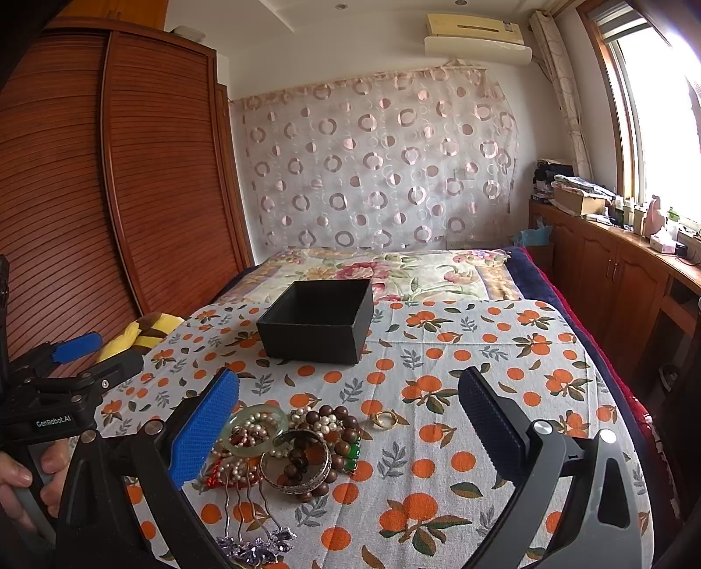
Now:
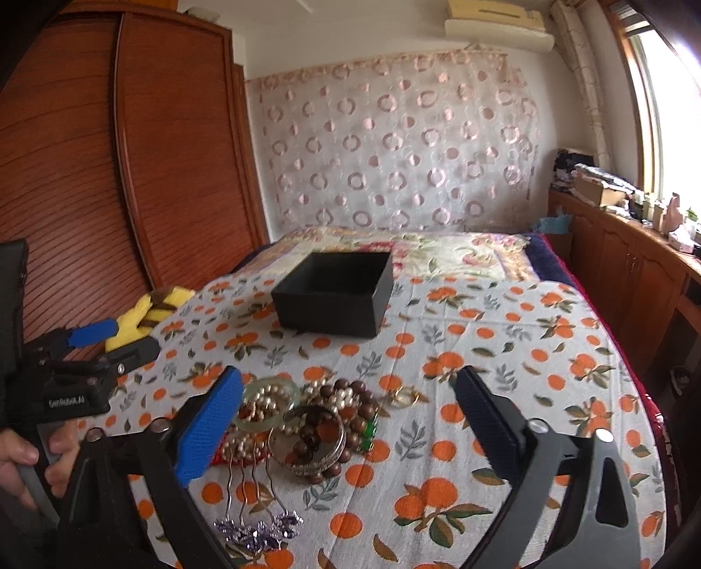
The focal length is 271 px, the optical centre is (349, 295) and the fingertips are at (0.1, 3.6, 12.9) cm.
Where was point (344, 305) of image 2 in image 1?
[326, 334]
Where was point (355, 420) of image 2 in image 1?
[339, 444]
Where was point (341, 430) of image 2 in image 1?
[326, 453]
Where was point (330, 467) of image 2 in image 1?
[318, 486]
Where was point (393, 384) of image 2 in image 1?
[374, 409]
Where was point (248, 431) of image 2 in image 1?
[241, 456]
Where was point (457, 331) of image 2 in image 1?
[435, 355]
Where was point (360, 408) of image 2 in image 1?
[344, 432]
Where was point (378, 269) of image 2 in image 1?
[358, 298]
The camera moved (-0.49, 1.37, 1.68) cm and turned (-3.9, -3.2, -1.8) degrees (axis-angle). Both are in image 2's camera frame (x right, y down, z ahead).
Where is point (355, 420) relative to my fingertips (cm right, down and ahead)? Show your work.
In image 1: (339, 444)
Lens distortion: too large to triangulate
Estimated depth ≈ 19.8 cm
Right of the camera ≈ 0.5 cm
Down from the camera ≈ 9.9 cm
From the fingertips = (right, down, depth) − fingertips = (0.5, 9.9, 19.8) − (0.1, 3.6, 12.9) = (0.4, 6.3, 6.9) cm
Is that point where the fingertips would close? no
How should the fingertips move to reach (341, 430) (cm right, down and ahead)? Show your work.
In image 1: (326, 453)
Lens distortion: too large to triangulate
Estimated depth ≈ 18.0 cm
Right of the camera ≈ -0.6 cm
Down from the camera ≈ 9.9 cm
From the fingertips = (right, down, depth) − fingertips = (-0.6, 9.9, 18.0) − (0.1, 3.6, 12.9) = (-0.7, 6.3, 5.1) cm
Is that point where the fingertips would close? no
